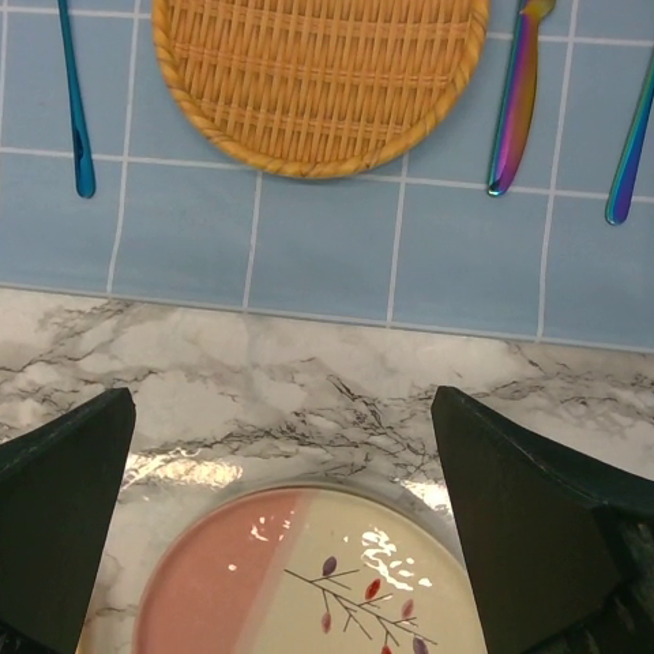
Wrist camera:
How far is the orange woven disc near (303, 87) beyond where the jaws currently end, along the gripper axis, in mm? Roughly 210mm ahead of the tips.
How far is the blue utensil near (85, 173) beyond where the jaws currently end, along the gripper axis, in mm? Roughly 197mm ahead of the tips.
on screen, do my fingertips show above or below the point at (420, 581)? The fingertips appear above the point at (420, 581) in the image.
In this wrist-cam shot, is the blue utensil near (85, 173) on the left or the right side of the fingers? That's left.
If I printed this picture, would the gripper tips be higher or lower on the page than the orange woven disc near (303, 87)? In the picture, the gripper tips appear lower than the orange woven disc near (303, 87).
